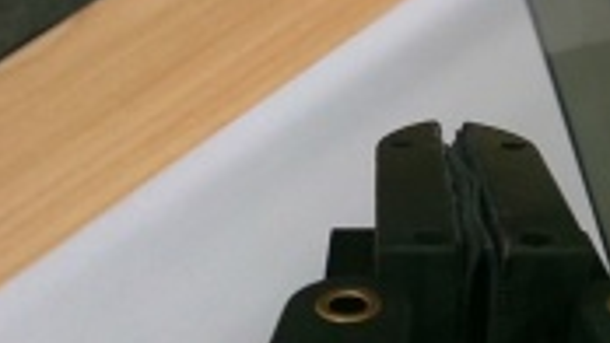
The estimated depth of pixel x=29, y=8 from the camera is 1.374m.
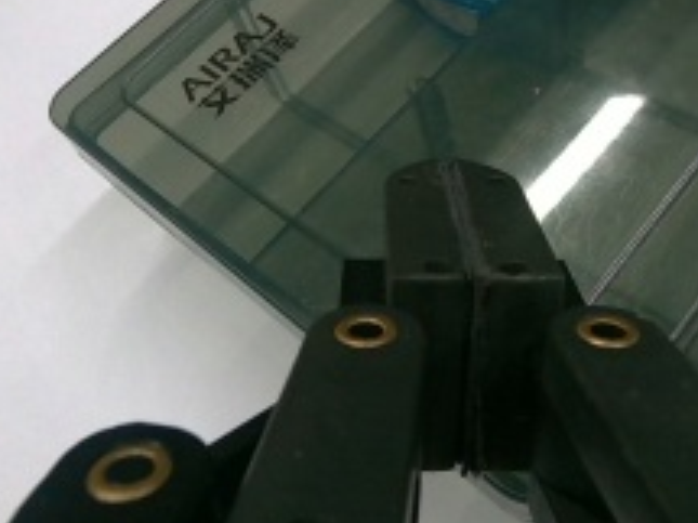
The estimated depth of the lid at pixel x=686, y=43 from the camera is 0.174m.
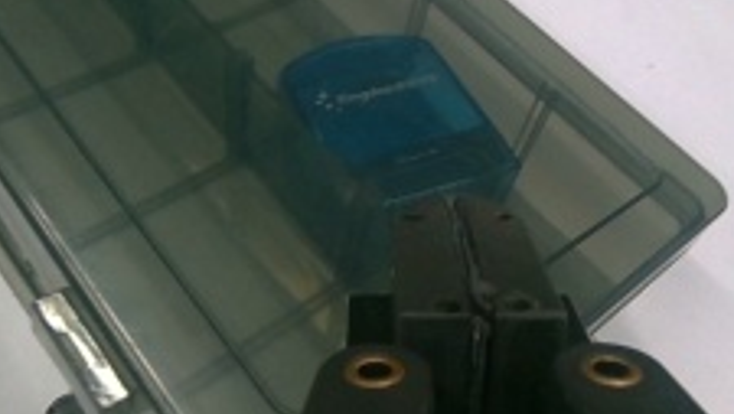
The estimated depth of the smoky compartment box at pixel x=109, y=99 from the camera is 0.208m.
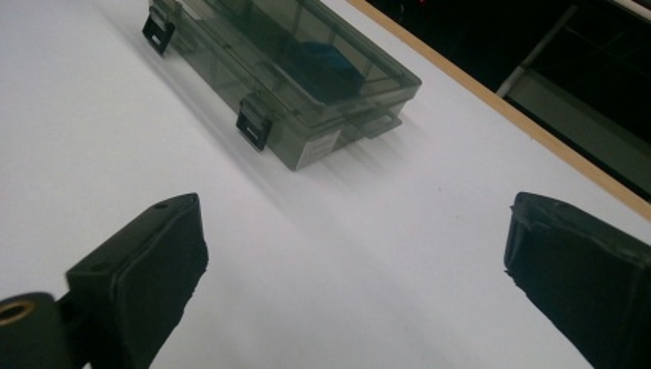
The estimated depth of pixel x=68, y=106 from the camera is 0.203m.
